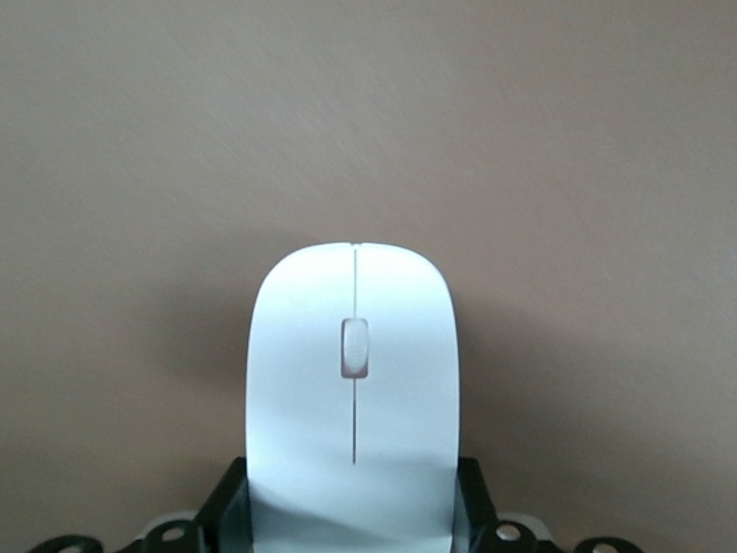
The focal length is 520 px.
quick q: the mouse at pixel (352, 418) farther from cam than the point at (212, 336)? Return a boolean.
False
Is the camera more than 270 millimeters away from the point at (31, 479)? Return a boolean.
False
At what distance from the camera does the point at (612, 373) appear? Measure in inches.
7.7 inches from the camera.
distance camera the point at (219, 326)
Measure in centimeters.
That's 18.8 centimeters.
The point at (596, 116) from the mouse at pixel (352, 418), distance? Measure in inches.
Estimated: 5.4 inches.
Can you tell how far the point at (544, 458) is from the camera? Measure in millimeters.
Looks like 199 millimeters.
